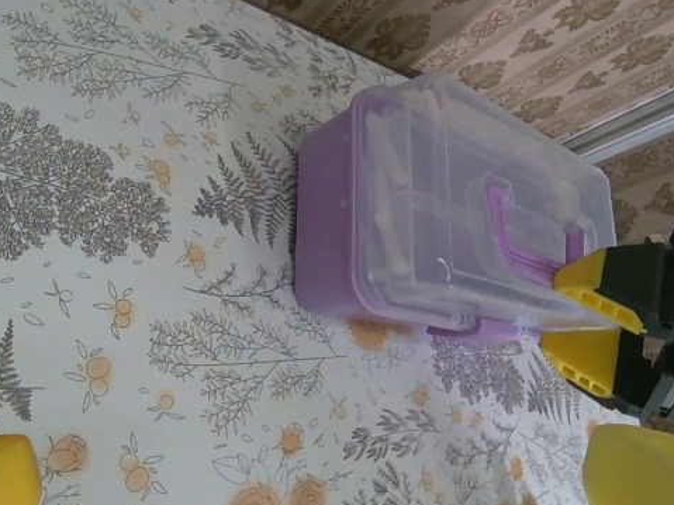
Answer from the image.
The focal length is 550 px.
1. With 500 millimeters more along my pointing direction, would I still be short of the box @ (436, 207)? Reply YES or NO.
NO.
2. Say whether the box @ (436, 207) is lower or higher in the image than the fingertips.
Higher.
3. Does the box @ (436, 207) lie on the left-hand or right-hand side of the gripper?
Right.
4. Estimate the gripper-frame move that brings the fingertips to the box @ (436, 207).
83 millimeters right, 50 millimeters down and 253 millimeters forward.
